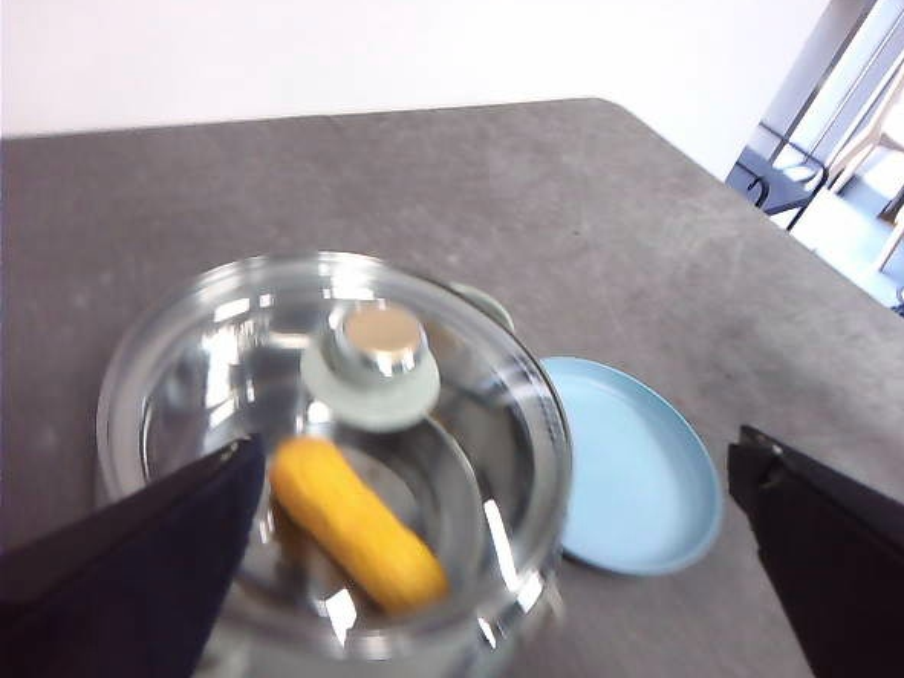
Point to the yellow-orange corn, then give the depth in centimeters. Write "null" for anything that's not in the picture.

(355, 522), 37.9 cm

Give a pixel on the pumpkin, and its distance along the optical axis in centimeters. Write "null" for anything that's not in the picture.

null

